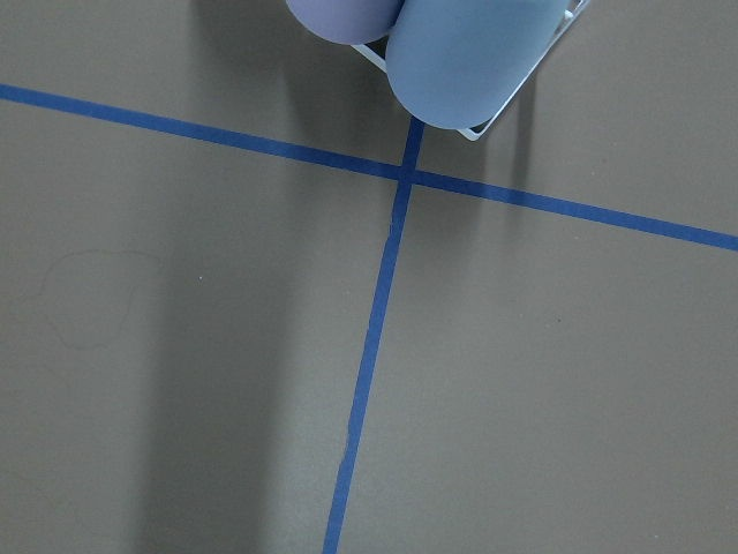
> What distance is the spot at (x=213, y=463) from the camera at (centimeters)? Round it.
Approx. 38 cm.
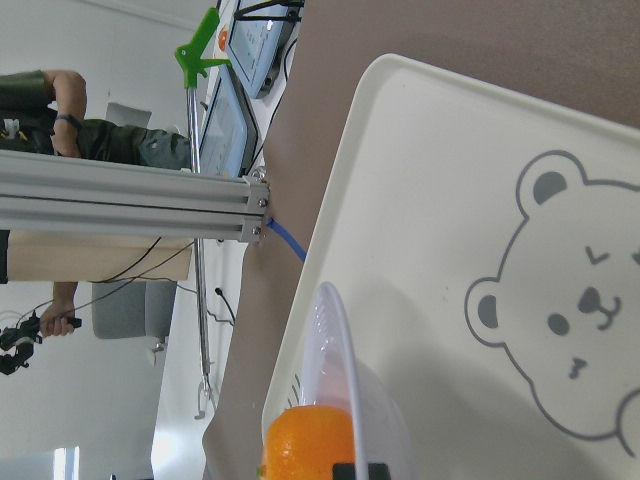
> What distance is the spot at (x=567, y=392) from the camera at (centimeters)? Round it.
Approx. 20 cm.
